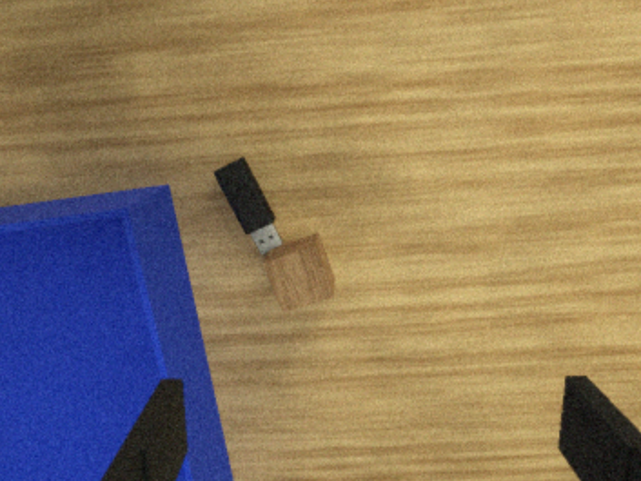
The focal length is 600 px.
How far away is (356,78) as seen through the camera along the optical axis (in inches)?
11.01

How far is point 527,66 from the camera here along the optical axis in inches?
10.81

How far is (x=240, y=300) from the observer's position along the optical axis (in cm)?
31.0

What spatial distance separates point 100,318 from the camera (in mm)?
313

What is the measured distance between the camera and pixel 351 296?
30.6 cm

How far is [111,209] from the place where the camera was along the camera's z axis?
0.242 metres

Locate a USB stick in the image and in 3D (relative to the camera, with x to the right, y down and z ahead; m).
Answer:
[249, 204], at (-0.033, -0.016, 0.286)

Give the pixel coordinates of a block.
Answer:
(300, 273)
